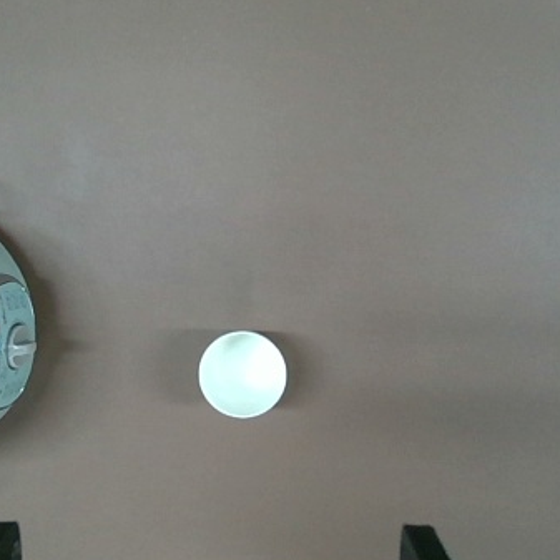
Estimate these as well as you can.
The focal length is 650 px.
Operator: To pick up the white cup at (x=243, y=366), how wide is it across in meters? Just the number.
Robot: 0.077
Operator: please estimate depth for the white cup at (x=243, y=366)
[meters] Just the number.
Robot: 0.572
